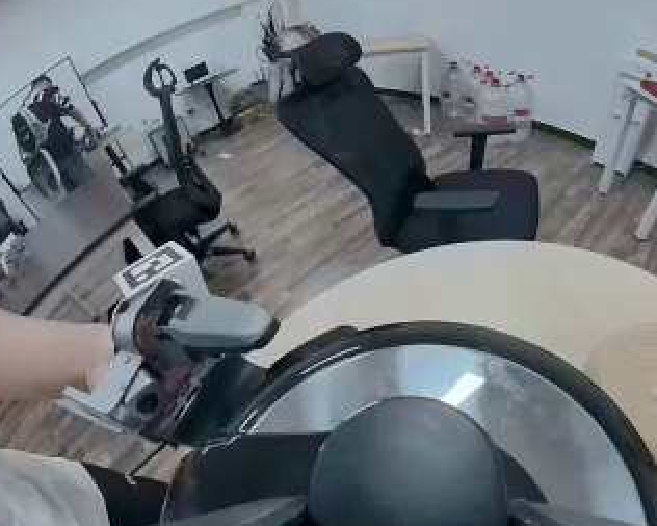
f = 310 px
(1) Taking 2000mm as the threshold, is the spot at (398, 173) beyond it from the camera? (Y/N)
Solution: N
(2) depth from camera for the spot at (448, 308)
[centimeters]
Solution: About 43.9cm
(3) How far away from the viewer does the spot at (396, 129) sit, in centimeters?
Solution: About 120.2cm
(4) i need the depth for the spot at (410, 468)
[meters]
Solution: About 0.077m
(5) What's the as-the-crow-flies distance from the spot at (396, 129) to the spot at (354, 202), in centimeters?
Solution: About 99.8cm
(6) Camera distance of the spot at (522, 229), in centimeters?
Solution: About 92.4cm
